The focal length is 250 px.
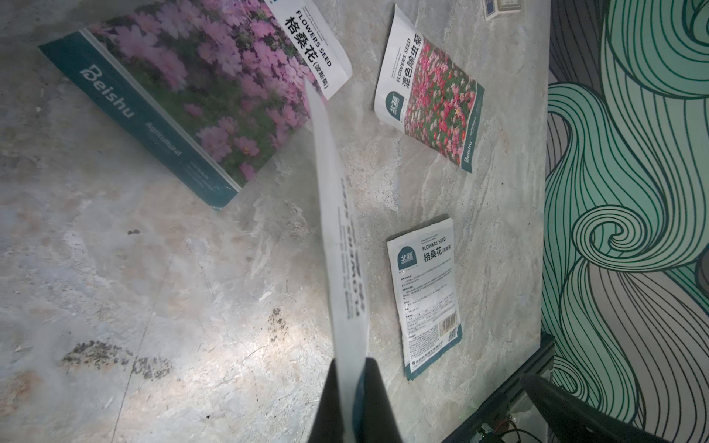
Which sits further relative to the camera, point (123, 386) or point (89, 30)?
point (123, 386)

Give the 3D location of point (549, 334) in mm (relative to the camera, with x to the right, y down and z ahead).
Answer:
(458, 233, 568)

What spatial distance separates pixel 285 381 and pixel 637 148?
0.619 metres

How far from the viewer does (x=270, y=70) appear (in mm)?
194

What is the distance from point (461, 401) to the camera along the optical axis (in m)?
0.382

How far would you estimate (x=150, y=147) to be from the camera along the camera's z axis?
16.0cm

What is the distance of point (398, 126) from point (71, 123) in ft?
0.809

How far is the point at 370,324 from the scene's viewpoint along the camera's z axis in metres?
0.270

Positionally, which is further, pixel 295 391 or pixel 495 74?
pixel 495 74

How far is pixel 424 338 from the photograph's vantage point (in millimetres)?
319

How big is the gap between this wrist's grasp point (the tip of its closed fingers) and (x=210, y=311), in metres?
0.139

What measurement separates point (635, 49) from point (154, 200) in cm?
67.2

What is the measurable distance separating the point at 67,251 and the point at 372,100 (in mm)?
250

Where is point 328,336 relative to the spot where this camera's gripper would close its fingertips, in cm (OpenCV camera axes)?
(-2.1, 5.1, 14.7)

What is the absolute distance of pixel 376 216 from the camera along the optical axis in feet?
0.857

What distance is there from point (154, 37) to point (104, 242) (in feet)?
0.407

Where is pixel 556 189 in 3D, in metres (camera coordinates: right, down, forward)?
(0.424, -0.069, 0.508)

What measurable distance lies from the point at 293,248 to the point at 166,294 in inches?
3.65

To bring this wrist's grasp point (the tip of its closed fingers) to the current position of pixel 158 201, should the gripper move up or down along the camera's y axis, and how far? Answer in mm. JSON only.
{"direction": "up", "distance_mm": 66}

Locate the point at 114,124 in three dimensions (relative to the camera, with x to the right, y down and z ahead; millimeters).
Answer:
(-144, -58, 151)

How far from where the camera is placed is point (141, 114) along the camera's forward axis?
0.512 feet

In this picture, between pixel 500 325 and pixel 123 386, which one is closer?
pixel 123 386

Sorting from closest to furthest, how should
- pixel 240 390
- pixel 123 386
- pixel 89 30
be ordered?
pixel 89 30, pixel 123 386, pixel 240 390

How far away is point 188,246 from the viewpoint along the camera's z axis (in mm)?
176

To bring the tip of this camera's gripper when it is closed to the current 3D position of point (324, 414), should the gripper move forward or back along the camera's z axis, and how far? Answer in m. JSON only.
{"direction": "back", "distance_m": 0.029}

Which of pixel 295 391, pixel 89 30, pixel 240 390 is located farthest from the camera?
pixel 295 391

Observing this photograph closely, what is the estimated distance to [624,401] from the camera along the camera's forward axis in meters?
0.479
